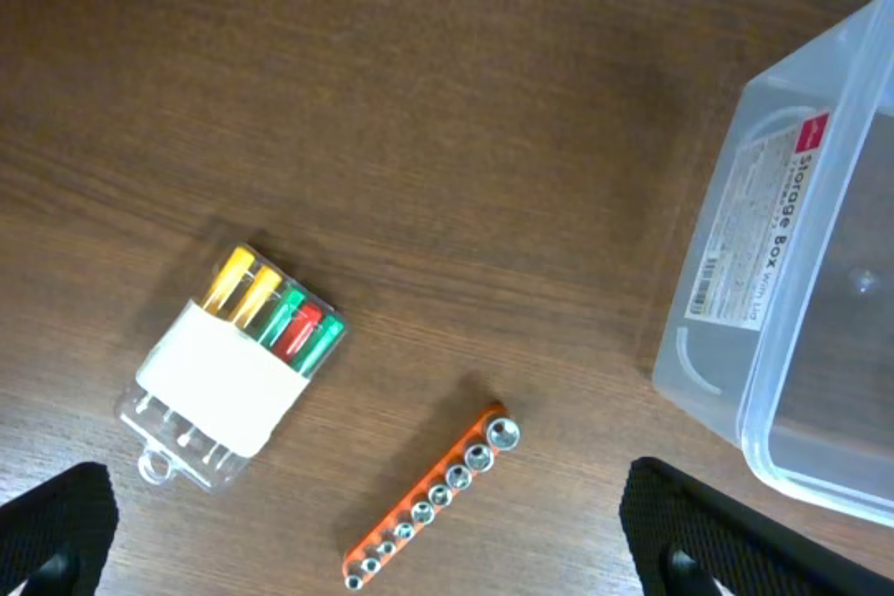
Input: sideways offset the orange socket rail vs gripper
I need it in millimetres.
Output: 2 mm right.
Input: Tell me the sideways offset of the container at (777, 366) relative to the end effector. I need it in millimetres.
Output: Roughly 134 mm right for the container at (777, 366).
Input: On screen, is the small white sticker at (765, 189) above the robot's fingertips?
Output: Yes.
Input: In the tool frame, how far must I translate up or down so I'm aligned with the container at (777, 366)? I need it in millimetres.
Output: Go 25 mm down.
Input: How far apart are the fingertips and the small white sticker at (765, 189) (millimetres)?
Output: It's 206 mm.
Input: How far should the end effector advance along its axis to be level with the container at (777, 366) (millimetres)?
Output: 78 mm forward.
